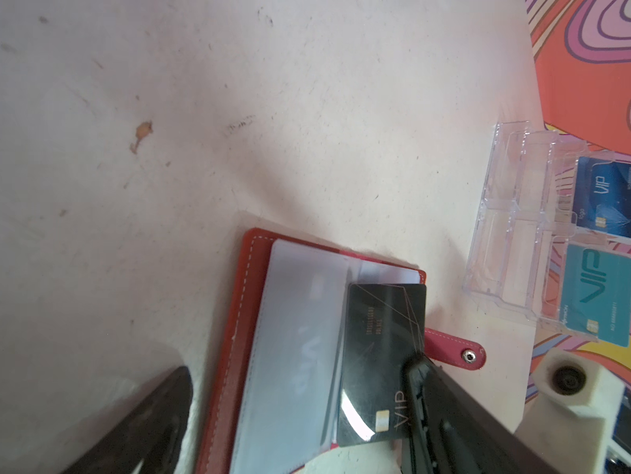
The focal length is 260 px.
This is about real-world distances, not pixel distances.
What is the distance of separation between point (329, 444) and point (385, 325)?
65mm

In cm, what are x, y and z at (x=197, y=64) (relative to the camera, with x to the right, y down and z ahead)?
(-4.2, -5.7, 9.1)

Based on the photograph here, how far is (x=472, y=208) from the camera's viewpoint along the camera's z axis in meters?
0.29

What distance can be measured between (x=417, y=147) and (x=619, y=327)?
0.27 m

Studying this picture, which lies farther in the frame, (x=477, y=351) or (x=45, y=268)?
(x=477, y=351)

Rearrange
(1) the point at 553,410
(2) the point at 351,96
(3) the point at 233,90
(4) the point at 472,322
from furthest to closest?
1. (4) the point at 472,322
2. (1) the point at 553,410
3. (2) the point at 351,96
4. (3) the point at 233,90

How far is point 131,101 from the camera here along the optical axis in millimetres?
79

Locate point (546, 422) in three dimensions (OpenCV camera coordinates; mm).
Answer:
(149, 112, 178)

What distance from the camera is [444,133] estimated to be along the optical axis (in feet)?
0.75

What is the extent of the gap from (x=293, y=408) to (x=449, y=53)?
0.891ft

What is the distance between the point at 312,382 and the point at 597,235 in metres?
0.35

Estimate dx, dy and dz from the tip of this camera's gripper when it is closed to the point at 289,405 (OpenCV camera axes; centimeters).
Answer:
(-0.8, 2.1, 2.3)

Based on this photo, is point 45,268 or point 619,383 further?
point 619,383

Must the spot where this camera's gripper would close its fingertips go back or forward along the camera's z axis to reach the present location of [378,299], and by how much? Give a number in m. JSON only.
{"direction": "forward", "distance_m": 0.058}

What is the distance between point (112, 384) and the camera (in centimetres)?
8.1

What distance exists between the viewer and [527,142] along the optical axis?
1.058ft

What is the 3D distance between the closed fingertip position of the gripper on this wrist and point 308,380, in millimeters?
34

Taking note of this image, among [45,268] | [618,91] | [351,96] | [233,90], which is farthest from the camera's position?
[618,91]

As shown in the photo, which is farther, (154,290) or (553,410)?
(553,410)

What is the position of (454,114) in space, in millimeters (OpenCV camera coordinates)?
(124, -103, 240)

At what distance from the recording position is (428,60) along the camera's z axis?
0.662 ft

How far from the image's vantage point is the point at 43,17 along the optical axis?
0.214 ft

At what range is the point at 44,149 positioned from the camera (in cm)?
6.7

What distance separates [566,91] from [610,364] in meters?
0.51

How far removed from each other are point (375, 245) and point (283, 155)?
84mm

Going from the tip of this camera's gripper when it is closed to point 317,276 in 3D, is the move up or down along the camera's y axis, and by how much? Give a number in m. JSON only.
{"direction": "up", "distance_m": 0.032}

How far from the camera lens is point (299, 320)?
119mm
